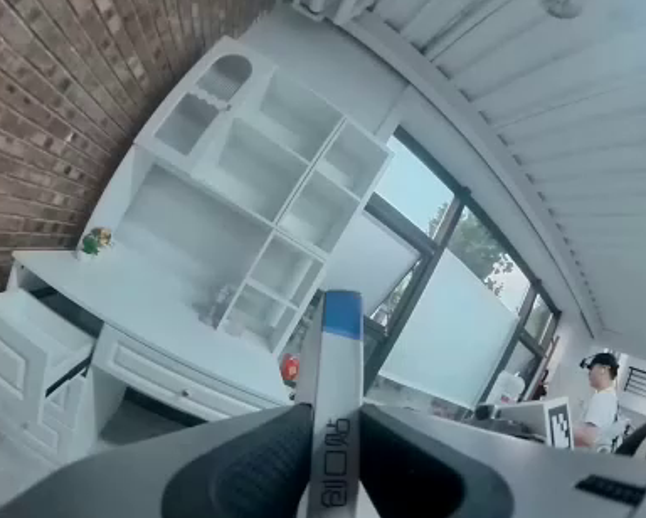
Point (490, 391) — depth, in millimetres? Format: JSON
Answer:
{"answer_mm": 2341}
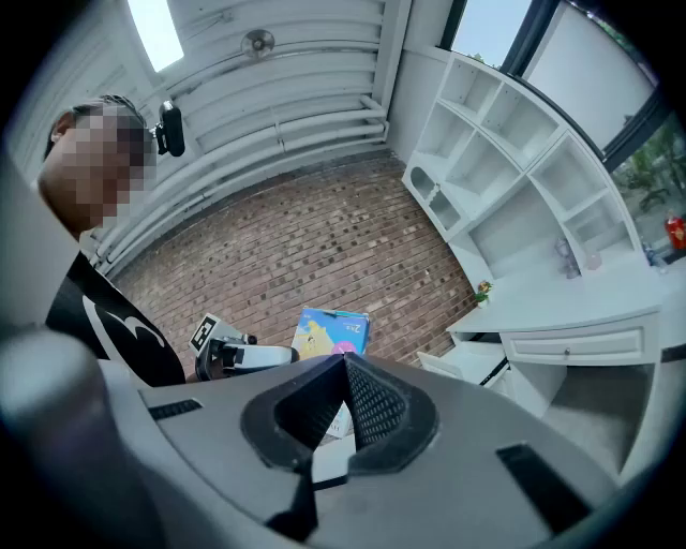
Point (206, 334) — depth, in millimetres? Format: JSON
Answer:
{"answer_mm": 192}
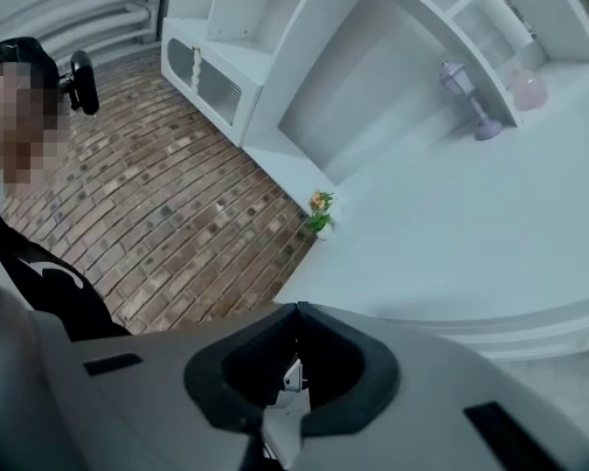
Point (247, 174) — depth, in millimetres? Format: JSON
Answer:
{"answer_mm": 789}
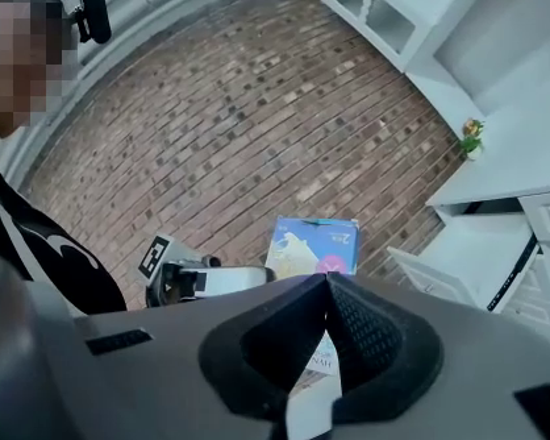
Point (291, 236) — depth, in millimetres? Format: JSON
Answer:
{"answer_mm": 211}
